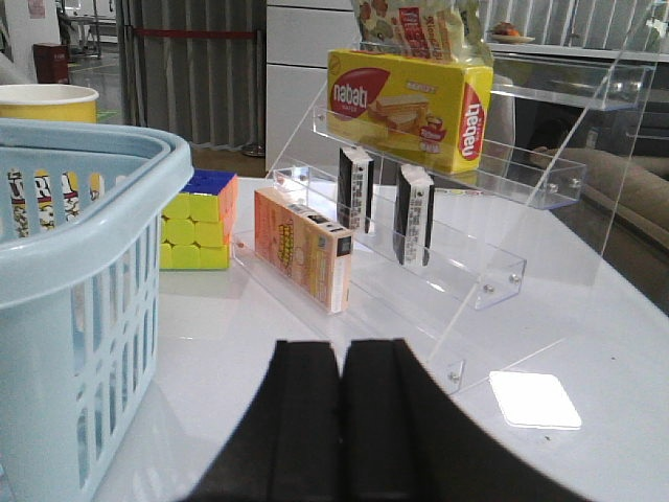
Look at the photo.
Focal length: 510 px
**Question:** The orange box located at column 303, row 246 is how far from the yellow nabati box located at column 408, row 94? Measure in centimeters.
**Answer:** 17 cm

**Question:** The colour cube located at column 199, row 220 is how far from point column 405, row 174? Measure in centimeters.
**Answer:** 23 cm

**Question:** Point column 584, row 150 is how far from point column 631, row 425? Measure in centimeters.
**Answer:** 21 cm

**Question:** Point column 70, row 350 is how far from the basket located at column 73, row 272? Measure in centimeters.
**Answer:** 5 cm

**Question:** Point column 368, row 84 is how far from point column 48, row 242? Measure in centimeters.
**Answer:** 40 cm

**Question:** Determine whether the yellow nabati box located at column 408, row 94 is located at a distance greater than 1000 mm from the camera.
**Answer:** No

